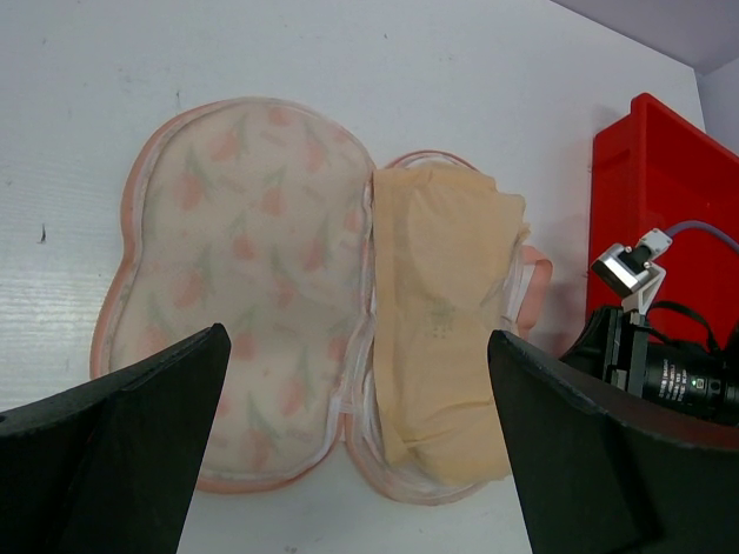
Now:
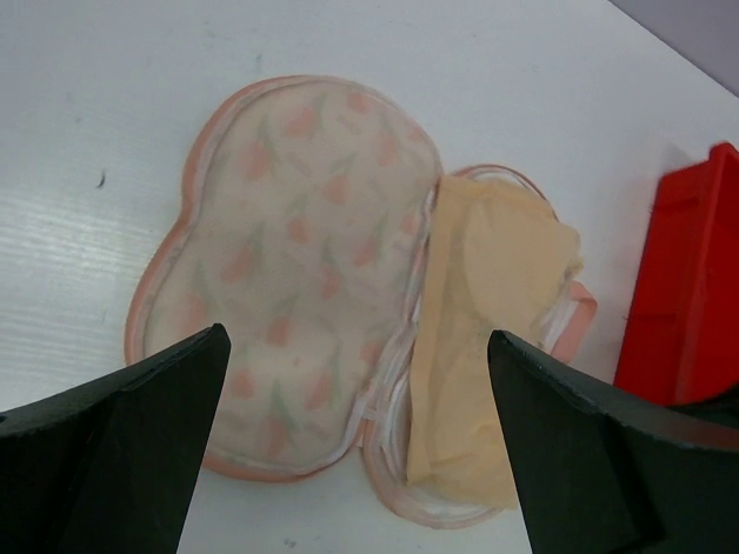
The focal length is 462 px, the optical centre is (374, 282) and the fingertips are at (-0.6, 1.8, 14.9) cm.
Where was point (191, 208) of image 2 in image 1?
[134, 245]
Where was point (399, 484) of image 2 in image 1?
[387, 469]
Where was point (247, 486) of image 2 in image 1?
[238, 499]
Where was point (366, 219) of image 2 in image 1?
[308, 225]
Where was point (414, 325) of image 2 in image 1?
[373, 316]
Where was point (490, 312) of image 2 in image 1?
[443, 290]
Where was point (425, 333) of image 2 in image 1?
[383, 321]
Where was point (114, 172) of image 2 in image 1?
[54, 225]
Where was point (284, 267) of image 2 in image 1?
[236, 285]
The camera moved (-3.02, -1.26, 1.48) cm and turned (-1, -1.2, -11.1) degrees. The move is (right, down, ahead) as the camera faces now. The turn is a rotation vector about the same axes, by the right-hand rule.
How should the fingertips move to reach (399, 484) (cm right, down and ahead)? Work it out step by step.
In image 1: (387, 469)
Lens distortion: small
Corrected for the turn = (387, 469) rotated by (1, 1.2, 11.1) degrees = (361, 460)
Disparity in x = 361 - 399 = -38 px
Pixels from centre = 361 - 374 = -13 px
Depth = (focal length · move right - pixels from centre · move ahead) / disparity = (462 · (-3.02) - (-13) · 1.48) / (-38) = (-1395.24 - (-19.24)) / (-38) = -1376 / (-38) = 36.2 cm
Right of the camera = (x - centre x) · depth / focal length = (399 - 374) · 36.2 / 462 = 2.0 cm
Down from the camera = (y - centre y) · depth / focal length = (484 - 282) · 36.2 / 462 = 15.8 cm
From the fingertips = (right, down, depth) - fingertips = (2.0, 15.8, 36.2) - (-0.6, 1.8, 14.9) = (2.6, 14.0, 21.3) cm
Between the fingers? no
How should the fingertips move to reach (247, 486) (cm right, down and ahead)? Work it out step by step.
In image 1: (238, 499)
Lens distortion: small
Corrected for the turn = (238, 499) rotated by (1, 1.2, 11.1) degrees = (212, 459)
Disparity in x = 212 - 247 = -35 px
Pixels from centre = 212 - 374 = -162 px
Depth = (focal length · move right - pixels from centre · move ahead) / disparity = (462 · (-3.02) - (-162) · 1.48) / (-35) = (-1395.24 - (-239.76)) / (-35) = -1155.48 / (-35) = 33.0 cm
Right of the camera = (x - centre x) · depth / focal length = (247 - 374) · 33.0 / 462 = -9.1 cm
Down from the camera = (y - centre y) · depth / focal length = (486 - 282) · 33.0 / 462 = 14.6 cm
From the fingertips = (right, down, depth) - fingertips = (-9.1, 14.6, 33.0) - (-0.6, 1.8, 14.9) = (-8.5, 12.8, 18.1) cm
Between the fingers? no
